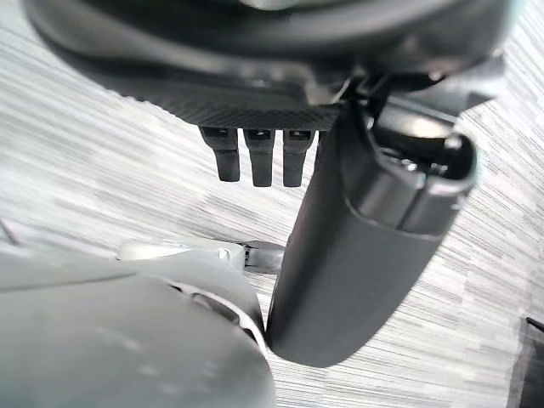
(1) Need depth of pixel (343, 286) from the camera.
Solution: 6 cm.
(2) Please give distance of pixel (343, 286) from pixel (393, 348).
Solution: 88 cm.
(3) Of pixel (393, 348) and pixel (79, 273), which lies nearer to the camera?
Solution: Pixel (79, 273).
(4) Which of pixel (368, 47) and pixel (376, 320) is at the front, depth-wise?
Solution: Pixel (368, 47).
